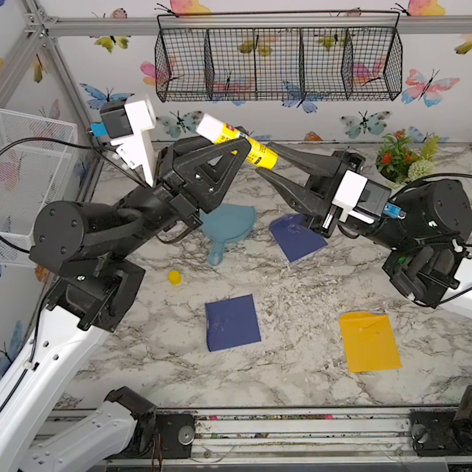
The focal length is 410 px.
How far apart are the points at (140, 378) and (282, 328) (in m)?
0.309
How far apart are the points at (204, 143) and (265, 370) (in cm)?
58.1
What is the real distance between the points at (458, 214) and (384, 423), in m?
0.549
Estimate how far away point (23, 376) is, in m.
0.407
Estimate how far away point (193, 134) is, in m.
1.250
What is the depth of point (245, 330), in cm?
88.2
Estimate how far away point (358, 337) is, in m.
0.878
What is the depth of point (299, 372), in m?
0.831
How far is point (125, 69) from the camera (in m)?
1.062
